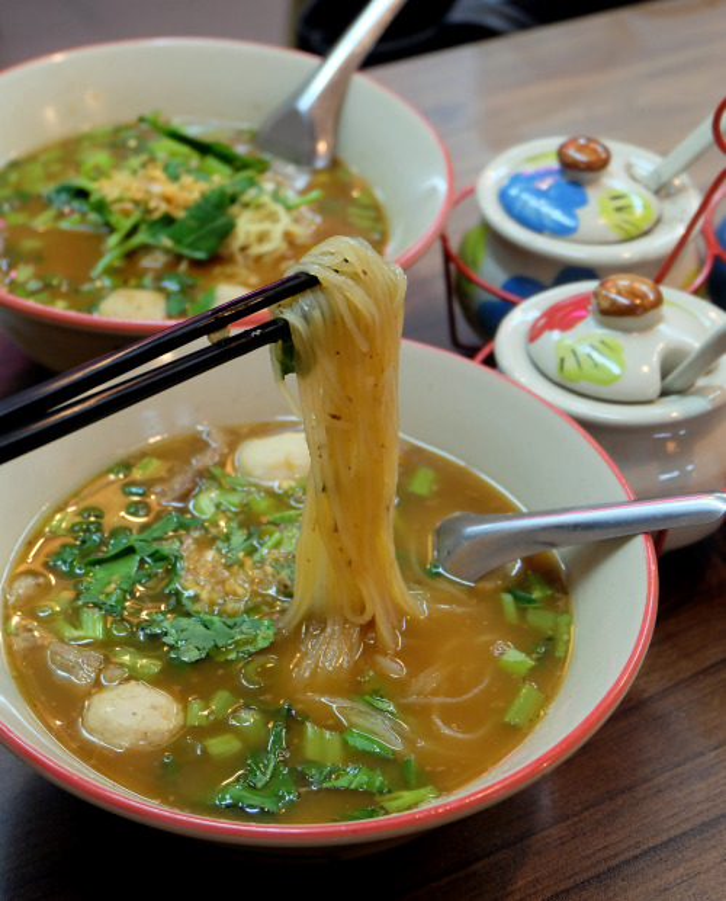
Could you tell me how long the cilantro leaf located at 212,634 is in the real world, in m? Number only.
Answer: 0.040
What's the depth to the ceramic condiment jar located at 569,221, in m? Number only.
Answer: 0.574
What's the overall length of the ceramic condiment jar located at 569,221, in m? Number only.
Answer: 0.094
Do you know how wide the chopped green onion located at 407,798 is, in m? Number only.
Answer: 0.006
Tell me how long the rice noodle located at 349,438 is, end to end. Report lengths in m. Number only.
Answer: 0.128
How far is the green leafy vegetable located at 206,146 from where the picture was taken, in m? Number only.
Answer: 0.715
